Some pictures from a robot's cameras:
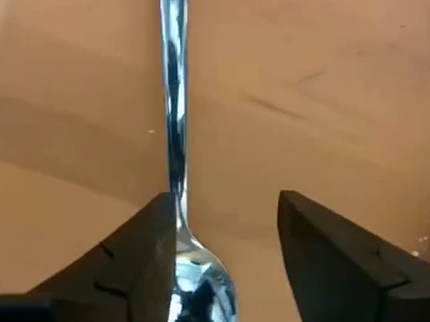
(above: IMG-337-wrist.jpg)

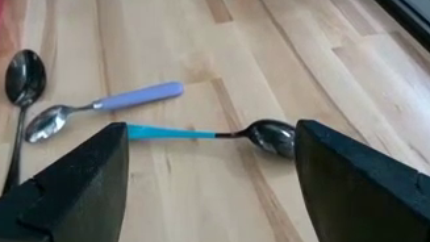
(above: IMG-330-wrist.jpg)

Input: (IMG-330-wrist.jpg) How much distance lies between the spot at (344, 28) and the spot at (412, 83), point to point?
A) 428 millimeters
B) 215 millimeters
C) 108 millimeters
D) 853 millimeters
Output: C) 108 millimeters
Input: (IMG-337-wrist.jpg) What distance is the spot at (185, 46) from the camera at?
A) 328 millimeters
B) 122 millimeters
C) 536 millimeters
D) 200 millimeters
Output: B) 122 millimeters
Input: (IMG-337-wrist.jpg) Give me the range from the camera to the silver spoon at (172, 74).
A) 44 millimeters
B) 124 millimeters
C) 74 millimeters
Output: B) 124 millimeters
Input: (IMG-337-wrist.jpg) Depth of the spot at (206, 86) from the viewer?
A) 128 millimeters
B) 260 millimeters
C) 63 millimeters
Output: A) 128 millimeters
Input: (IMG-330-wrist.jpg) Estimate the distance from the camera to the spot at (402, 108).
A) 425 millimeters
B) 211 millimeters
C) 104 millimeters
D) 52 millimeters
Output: A) 425 millimeters
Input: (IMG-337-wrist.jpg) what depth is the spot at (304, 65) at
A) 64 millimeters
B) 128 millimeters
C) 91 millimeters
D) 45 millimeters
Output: B) 128 millimeters
